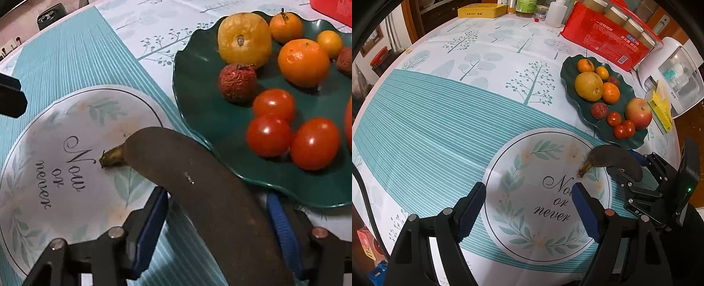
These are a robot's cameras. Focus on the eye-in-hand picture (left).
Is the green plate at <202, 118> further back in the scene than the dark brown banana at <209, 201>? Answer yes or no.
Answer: Yes.
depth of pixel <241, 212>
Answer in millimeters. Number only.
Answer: 89
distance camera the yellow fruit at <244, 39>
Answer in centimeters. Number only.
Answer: 15.2
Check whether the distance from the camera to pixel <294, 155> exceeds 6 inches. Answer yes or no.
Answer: No.
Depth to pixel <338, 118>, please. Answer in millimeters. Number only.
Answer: 131
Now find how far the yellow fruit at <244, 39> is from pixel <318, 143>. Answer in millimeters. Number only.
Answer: 104
